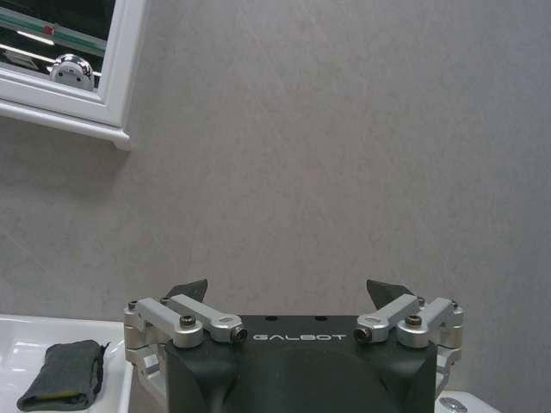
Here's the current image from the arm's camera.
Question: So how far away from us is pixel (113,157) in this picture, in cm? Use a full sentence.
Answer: The camera sees pixel (113,157) at a depth of 65.7 centimeters.

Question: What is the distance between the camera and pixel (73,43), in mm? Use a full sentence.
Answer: From the lens, pixel (73,43) is about 574 millimeters away.

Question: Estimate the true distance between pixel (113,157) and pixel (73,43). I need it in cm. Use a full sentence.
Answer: Pixel (73,43) lies at a distance from pixel (113,157) of about 20.4 centimeters.

